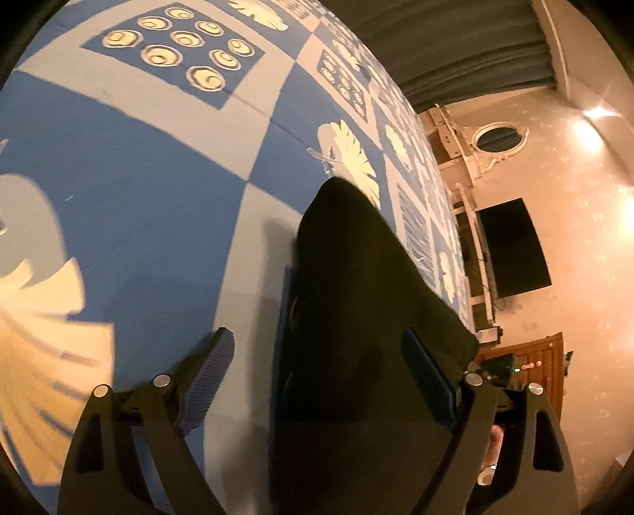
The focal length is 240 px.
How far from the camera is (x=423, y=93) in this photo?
212.4 centimetres

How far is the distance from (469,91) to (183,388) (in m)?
3.401

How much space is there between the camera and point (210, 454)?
8.2 cm

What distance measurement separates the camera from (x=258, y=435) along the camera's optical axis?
105mm

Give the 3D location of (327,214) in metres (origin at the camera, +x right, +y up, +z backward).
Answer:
(0.006, 0.031, -0.148)

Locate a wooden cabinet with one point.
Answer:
(543, 365)

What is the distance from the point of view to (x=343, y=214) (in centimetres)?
14.5

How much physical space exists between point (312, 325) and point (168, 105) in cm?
16.2

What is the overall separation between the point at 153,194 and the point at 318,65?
366 mm

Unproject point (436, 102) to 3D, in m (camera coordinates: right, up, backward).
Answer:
(1.431, 1.972, -2.177)

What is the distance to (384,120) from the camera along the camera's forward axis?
49.2cm

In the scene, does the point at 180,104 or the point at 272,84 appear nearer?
the point at 180,104

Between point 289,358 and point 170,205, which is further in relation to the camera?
point 289,358

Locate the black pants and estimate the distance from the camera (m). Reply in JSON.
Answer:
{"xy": [357, 301], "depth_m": 0.130}

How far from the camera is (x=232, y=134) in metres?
0.142

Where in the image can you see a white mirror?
(497, 139)

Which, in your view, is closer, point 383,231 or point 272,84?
point 383,231

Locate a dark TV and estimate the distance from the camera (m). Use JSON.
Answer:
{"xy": [511, 250], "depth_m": 1.405}

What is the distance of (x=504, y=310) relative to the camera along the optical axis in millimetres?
1473

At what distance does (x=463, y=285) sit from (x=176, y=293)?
2.885ft

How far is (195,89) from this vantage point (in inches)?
4.78
